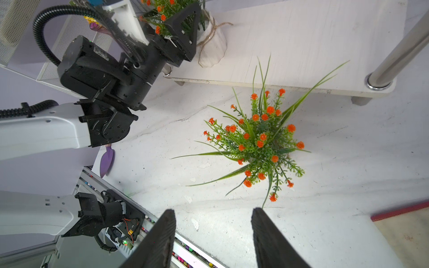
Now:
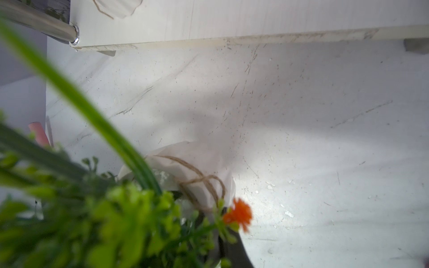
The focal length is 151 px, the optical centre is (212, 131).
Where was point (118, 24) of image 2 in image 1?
[201, 69]
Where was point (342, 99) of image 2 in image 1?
[323, 123]
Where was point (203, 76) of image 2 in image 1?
[243, 104]
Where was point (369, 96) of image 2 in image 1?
[337, 123]
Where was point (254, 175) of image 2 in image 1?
hidden
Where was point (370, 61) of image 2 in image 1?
[336, 106]
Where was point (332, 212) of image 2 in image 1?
[318, 187]
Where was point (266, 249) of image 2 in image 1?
[276, 214]
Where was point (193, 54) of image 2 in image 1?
[238, 91]
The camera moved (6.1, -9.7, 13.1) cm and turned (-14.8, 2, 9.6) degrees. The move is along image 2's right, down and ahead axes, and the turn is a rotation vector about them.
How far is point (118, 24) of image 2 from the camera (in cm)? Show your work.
In image 1: (201, 69)
Lens distortion: small, but non-square pixels can throw off triangulation
Depth by eye: about 21.9 cm
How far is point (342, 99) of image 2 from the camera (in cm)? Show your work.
In image 1: (323, 123)
Lens distortion: small
Without the rotation = (323, 123) rotated by (14.8, -2, -9.6) degrees = (316, 64)
Shift in y = 64 - 99 = -35 px
Pixels from centre = 64 - 131 = -67 px
Depth = (focal length * move down - pixels from centre * move ahead) / shift = (151 * (-9.7) - (-67) * 13.1) / (-35) = (-1464.7 - (-877.7)) / (-35) = -587 / (-35) = 16.8 cm
